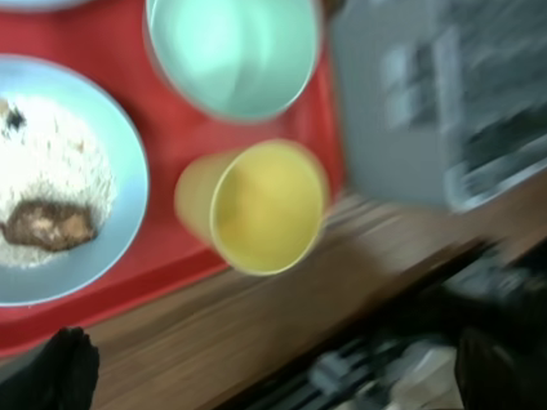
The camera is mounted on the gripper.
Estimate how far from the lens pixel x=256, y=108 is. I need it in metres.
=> approx. 0.288 metres
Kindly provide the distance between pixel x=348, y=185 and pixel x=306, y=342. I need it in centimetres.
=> approx. 15.1 centimetres
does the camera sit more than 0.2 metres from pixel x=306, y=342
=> yes
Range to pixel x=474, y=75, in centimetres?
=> approx. 36.3 centimetres
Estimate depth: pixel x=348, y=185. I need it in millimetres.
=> approx. 390 millimetres
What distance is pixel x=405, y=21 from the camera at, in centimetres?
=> approx. 29.7 centimetres
